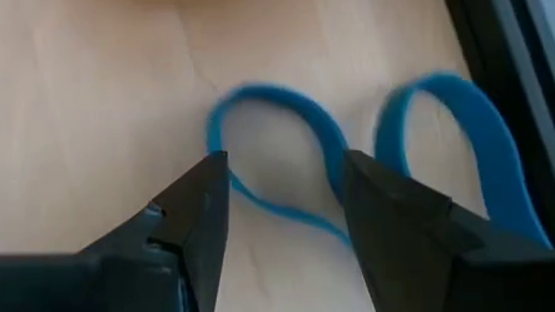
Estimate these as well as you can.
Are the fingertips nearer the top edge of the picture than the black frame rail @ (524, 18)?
no
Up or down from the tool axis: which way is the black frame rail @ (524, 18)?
up
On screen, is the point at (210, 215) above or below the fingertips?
below
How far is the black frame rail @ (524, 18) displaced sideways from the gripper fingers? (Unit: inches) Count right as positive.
3.5
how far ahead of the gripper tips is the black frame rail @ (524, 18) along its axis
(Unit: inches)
1.9
